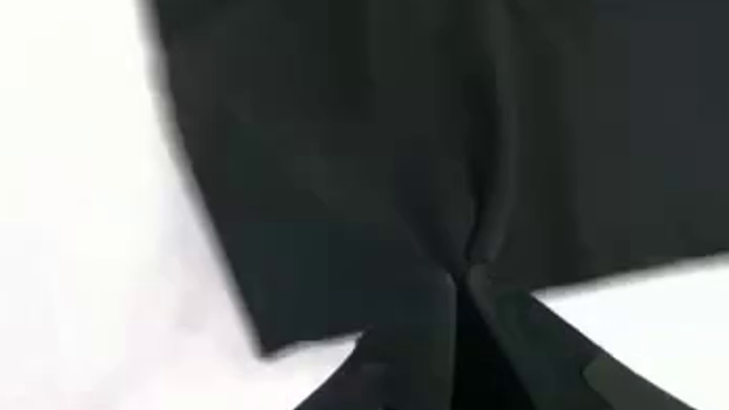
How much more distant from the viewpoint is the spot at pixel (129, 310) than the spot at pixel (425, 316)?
18.4 cm.
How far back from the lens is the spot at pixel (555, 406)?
6.4 cm.
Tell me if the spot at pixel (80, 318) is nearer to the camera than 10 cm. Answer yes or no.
No.
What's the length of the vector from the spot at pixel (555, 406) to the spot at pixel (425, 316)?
2.2 cm.
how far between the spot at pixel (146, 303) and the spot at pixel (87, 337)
2.5 cm.
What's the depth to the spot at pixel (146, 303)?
26.7 cm.
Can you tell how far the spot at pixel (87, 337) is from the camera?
26.7 cm.
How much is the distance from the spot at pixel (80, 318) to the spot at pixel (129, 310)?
1.8 cm.
